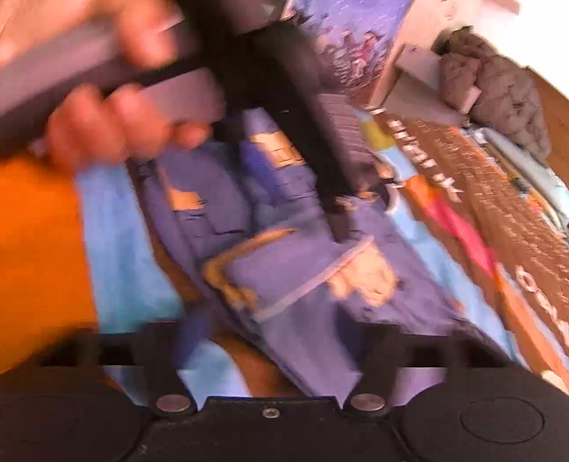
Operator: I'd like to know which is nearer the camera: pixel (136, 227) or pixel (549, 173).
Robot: pixel (136, 227)
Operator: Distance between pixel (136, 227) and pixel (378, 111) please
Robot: around 573 millimetres
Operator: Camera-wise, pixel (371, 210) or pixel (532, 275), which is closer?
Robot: pixel (371, 210)
